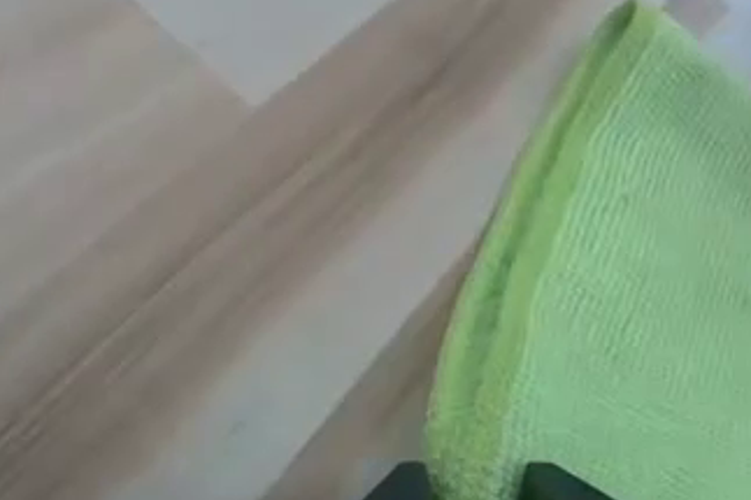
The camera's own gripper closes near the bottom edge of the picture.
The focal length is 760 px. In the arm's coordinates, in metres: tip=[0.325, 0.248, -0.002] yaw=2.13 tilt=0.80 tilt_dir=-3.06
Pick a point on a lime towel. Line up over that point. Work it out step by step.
Lime towel: at (717, 347)
Spot straight below the gripper: (444, 496)
Offset right in the picture ≈ 0.069 m
Offset up in the picture ≈ 0.037 m
Picture right, in the arm's axes = (cos(yaw), sin(yaw)) = (cos(2.13), sin(2.13)) = (-0.531, 0.848)
Picture up, in the arm's axes = (-sin(yaw), cos(yaw)) = (-0.848, -0.531)
Move = offset right * picture right + offset up * picture up = 0.069 * (-0.531, 0.848) + 0.037 * (-0.848, -0.531) = (-0.068, 0.039) m
Target = tip + move = (0.325, 0.248) + (-0.068, 0.039) = (0.257, 0.287) m
Length of the move = sqrt((-0.068)^2 + 0.039^2) = 0.078 m
Lined up before moving (within 0.02 m)? 0.078 >= 0.02, so no
